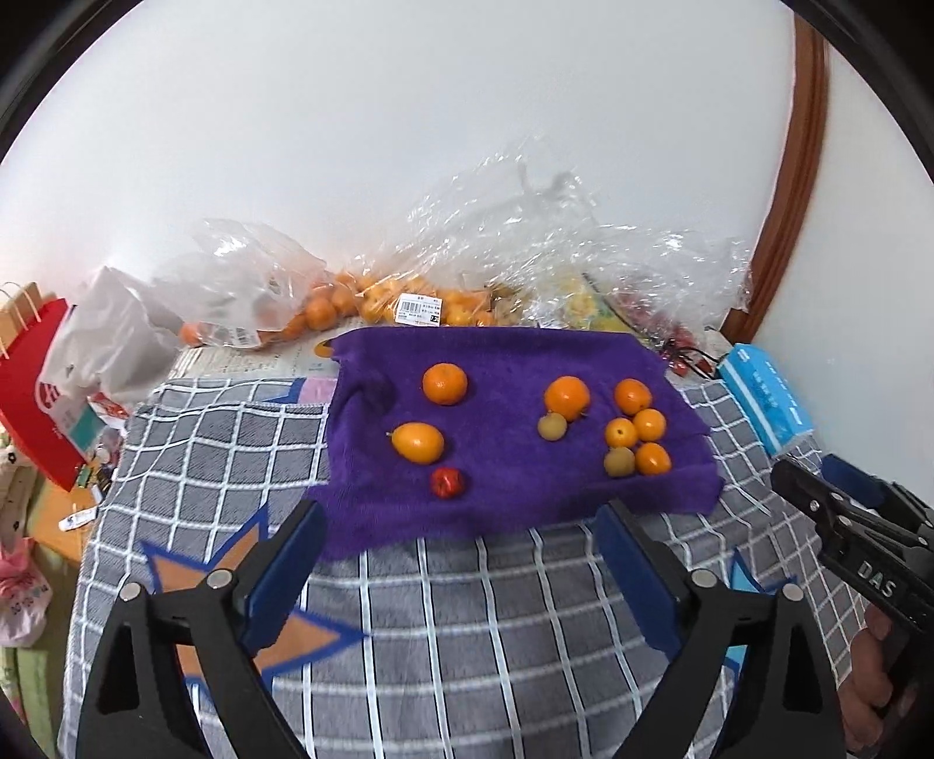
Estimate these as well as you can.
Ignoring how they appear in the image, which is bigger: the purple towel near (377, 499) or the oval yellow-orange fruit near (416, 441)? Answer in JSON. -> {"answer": "purple towel"}
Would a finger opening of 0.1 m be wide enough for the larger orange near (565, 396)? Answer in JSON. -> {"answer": true}
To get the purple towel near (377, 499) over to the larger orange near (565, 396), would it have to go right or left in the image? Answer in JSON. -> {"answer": "right"}
